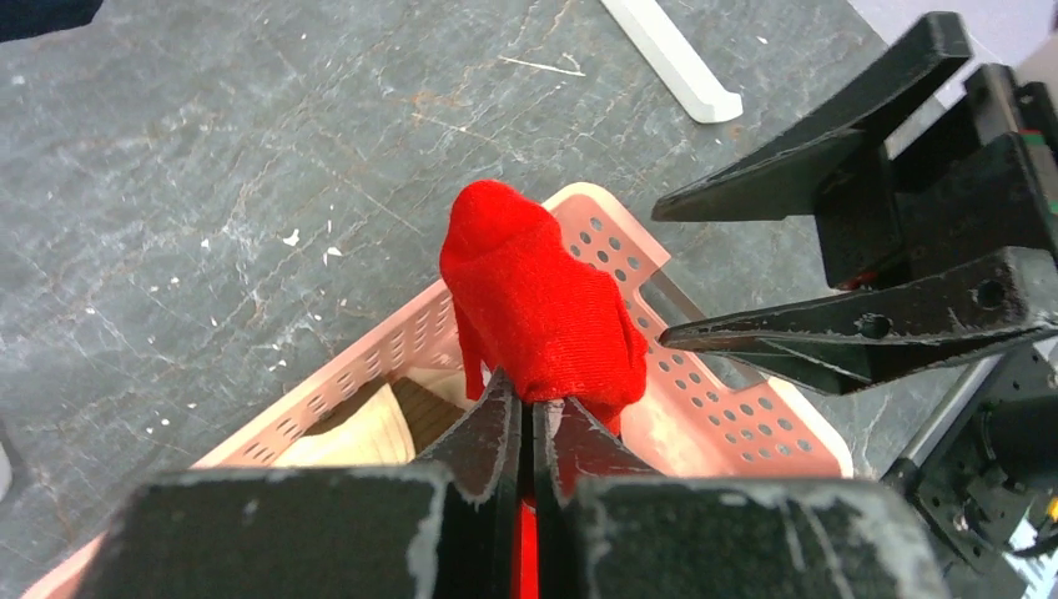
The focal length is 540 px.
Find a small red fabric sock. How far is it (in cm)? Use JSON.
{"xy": [542, 315], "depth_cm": 12.3}
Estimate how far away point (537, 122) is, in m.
0.399
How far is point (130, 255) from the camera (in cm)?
29.4
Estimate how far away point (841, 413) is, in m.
0.383
